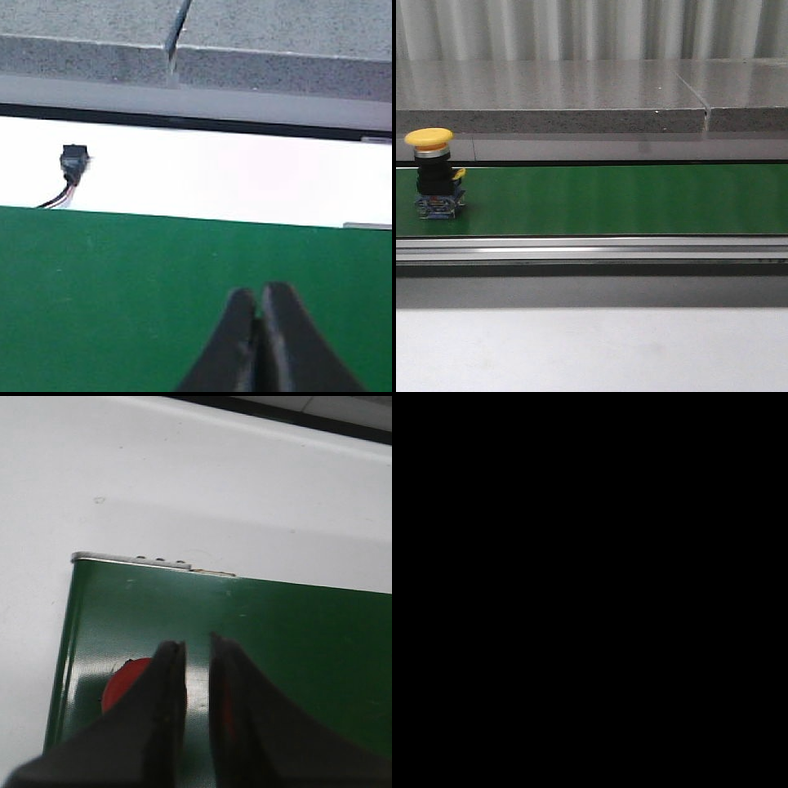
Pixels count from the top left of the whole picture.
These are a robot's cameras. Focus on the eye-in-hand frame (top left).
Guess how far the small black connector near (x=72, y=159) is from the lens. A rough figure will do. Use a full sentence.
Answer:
The distance from the camera to the small black connector near (x=72, y=159) is 21 in.
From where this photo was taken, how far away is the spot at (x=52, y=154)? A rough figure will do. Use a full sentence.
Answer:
Seen from the camera, the spot at (x=52, y=154) lies at a depth of 22 in.
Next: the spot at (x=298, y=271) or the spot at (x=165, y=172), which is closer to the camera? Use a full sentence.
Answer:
In the comparison between the spot at (x=298, y=271) and the spot at (x=165, y=172), the closer to the camera is the spot at (x=298, y=271).
